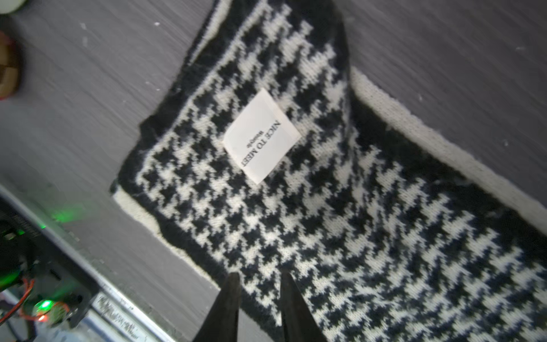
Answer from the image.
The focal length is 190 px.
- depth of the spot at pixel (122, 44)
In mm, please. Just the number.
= 155
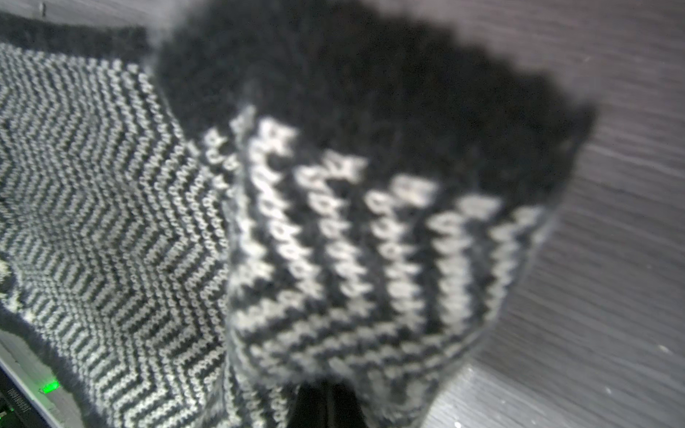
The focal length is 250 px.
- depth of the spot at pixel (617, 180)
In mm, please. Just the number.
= 73
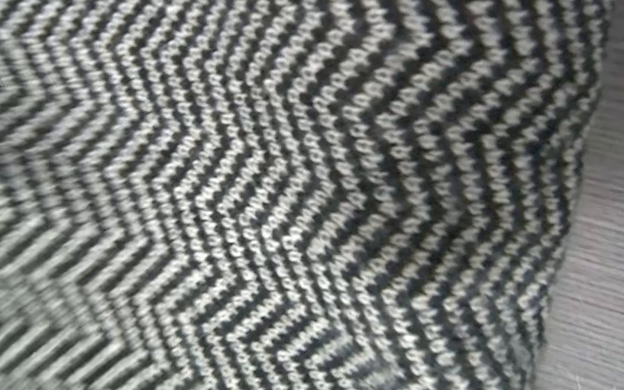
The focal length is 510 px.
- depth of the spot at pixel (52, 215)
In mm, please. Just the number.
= 183
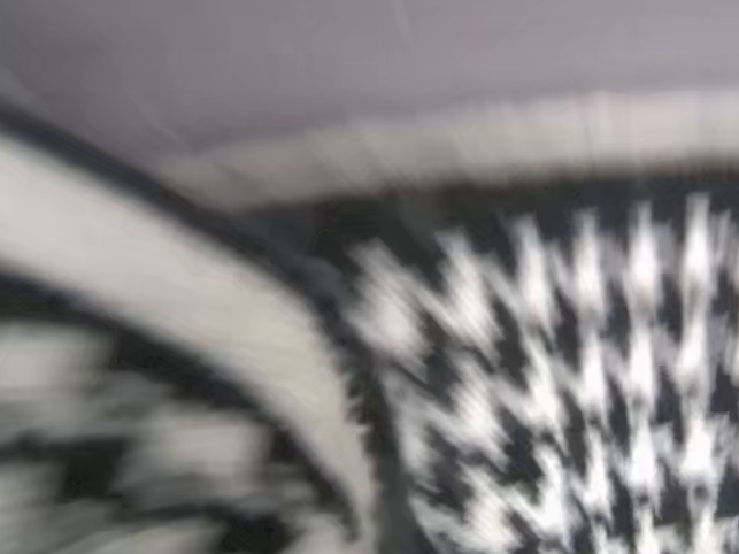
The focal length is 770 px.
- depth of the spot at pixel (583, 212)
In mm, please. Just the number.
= 186
